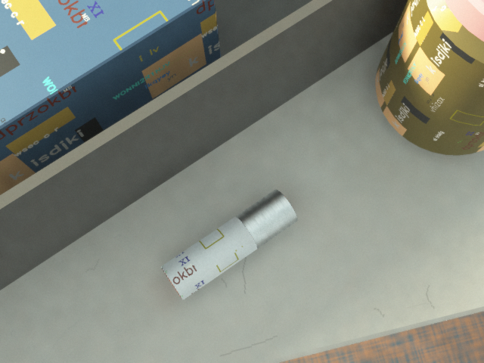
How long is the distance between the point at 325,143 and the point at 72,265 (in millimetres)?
138

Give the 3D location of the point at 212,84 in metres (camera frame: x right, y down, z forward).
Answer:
(-0.012, -0.039, 0.234)

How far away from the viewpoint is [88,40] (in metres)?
0.238

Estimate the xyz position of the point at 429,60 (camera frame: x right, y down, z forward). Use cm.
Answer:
(7.5, -4.9, 23.7)

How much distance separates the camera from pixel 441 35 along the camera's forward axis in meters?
0.221

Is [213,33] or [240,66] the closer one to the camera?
[240,66]

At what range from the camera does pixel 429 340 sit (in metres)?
1.074

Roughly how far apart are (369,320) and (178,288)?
89 mm

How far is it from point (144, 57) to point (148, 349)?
0.428ft

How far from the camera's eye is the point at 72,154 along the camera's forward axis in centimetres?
21.7

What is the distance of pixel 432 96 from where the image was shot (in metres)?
0.251

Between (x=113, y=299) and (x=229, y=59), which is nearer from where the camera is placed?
(x=229, y=59)

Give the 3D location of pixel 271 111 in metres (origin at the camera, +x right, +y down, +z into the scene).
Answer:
(0.015, -0.036, 0.304)

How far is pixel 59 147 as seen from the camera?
0.880 ft

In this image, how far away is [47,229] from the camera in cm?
25.0

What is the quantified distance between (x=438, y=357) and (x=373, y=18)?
0.922 metres

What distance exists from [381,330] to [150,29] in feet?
0.553

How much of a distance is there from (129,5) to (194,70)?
54 mm

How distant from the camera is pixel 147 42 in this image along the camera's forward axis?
0.242 metres

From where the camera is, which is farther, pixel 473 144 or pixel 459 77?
pixel 473 144

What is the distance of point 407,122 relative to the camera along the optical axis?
0.282 meters
